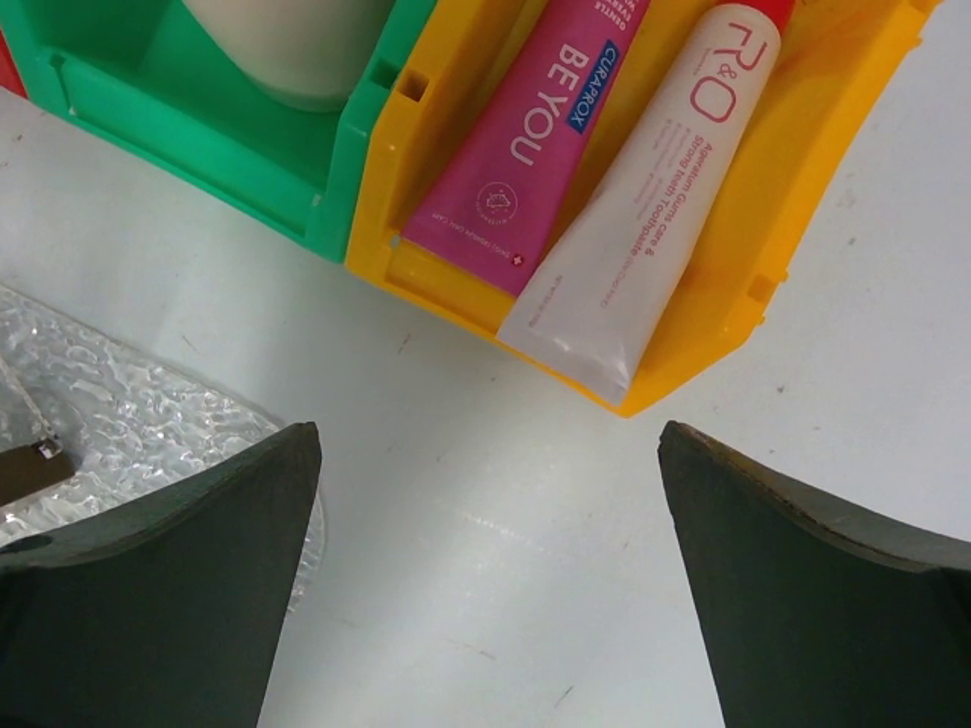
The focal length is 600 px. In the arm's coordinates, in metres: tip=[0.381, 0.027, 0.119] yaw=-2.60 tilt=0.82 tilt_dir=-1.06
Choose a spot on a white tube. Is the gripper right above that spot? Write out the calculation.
White tube: at (584, 317)
Spot straight below the gripper: (483, 390)
Error right in the picture ≈ 0.033 m
Error up in the picture ≈ 0.030 m
Picture right, in the arm's axes = (cos(yaw), sin(yaw)) = (cos(-2.60), sin(-2.60)) = (-0.857, -0.516)
Picture up, in the arm's axes = (-sin(yaw), cos(yaw)) = (0.516, -0.857)
Move = error right × picture right + error up × picture up = 0.033 × (-0.857, -0.516) + 0.030 × (0.516, -0.857) = (-0.013, -0.043) m
New position = tip + move = (0.381, 0.027) + (-0.013, -0.043) = (0.368, -0.016) m
Distance to move = √((-0.013)² + (-0.043)²) = 0.045 m
Lined up (within 0.02 m)? 0.045 ≥ 0.02, so no
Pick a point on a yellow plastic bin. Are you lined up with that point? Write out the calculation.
Yellow plastic bin: at (844, 49)
Spot straight below the gripper: (483, 390)
Error right in the picture ≈ 0.108 m
Error up in the picture ≈ 0.109 m
Picture right, in the arm's axes = (cos(yaw), sin(yaw)) = (cos(-2.60), sin(-2.60)) = (-0.857, -0.516)
Picture up, in the arm's axes = (-sin(yaw), cos(yaw)) = (0.516, -0.857)
Move = error right × picture right + error up × picture up = 0.108 × (-0.857, -0.516) + 0.109 × (0.516, -0.857) = (-0.036, -0.149) m
New position = tip + move = (0.381, 0.027) + (-0.036, -0.149) = (0.345, -0.122) m
Distance to move = √((-0.036)² + (-0.149)²) = 0.153 m
Lined up (within 0.02 m)? 0.153 ≥ 0.02, so no
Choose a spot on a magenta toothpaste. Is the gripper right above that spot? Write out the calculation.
Magenta toothpaste: at (487, 216)
Spot straight below the gripper: (483, 390)
Error right in the picture ≈ 0.002 m
Error up in the picture ≈ 0.063 m
Picture right, in the arm's axes = (cos(yaw), sin(yaw)) = (cos(-2.60), sin(-2.60)) = (-0.857, -0.516)
Picture up, in the arm's axes = (-sin(yaw), cos(yaw)) = (0.516, -0.857)
Move = error right × picture right + error up × picture up = 0.002 × (-0.857, -0.516) + 0.063 × (0.516, -0.857) = (0.031, -0.055) m
New position = tip + move = (0.381, 0.027) + (0.031, -0.055) = (0.412, -0.028) m
Distance to move = √(0.031² + (-0.055)²) = 0.063 m
Lined up (within 0.02 m)? 0.063 ≥ 0.02, so no
